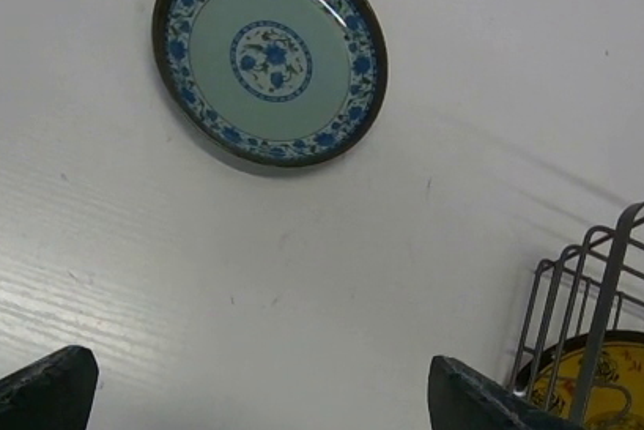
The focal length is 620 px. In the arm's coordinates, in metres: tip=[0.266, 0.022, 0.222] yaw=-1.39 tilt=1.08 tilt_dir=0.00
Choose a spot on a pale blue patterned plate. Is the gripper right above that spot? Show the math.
Pale blue patterned plate: pixel (270, 48)
Spot straight below the gripper: (151, 385)
Gap right in the picture ≈ 0.062 m
Gap up in the picture ≈ 0.210 m
Picture right, in the arm's axes = (cos(yaw), sin(yaw)) = (cos(-1.39), sin(-1.39)) = (0.180, -0.984)
Picture up, in the arm's axes = (-sin(yaw), cos(yaw)) = (0.984, 0.180)
Move = gap right * picture right + gap up * picture up = 0.062 * (0.180, -0.984) + 0.210 * (0.984, 0.180) = (0.218, -0.023) m
Goal = tip + move = (0.266, 0.022) + (0.218, -0.023) = (0.484, -0.001) m
Length of the move = sqrt(0.218^2 + (-0.023)^2) = 0.219 m
Lined up (within 0.02 m)? 0.219 >= 0.02, so no
